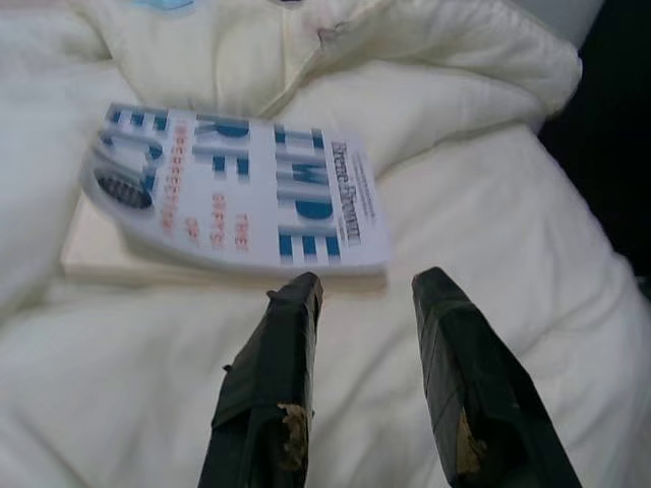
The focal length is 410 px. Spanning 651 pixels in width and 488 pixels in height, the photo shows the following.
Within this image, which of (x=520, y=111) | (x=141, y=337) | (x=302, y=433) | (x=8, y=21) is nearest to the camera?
(x=302, y=433)

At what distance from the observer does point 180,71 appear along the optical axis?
0.996 ft

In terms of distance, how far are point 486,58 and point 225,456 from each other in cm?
49.1

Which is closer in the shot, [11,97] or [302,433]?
[302,433]

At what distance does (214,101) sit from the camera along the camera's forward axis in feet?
1.021

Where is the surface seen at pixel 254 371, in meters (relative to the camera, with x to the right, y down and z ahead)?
(-0.012, 0.023, 0.070)

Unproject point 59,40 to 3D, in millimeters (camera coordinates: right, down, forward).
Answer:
(-217, -161, 332)

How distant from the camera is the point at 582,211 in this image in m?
0.392

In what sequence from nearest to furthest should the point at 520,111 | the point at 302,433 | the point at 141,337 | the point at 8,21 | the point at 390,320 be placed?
the point at 302,433, the point at 141,337, the point at 390,320, the point at 8,21, the point at 520,111

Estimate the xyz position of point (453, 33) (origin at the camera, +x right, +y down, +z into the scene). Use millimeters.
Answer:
(131, -214, 427)

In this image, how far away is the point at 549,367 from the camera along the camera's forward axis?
276 millimetres

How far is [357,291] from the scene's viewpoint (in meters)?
0.269

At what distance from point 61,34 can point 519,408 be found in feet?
1.357

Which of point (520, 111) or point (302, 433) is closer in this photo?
point (302, 433)

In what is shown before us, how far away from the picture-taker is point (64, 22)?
0.338 metres

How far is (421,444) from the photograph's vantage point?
0.814 ft

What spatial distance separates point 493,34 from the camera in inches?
17.19

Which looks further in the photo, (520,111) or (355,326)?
(520,111)

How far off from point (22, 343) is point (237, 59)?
0.241 metres

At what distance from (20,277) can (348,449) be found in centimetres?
20.2

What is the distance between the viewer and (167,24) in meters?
0.320

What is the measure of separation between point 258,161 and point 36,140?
0.467 ft

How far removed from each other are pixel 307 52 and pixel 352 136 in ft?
0.284
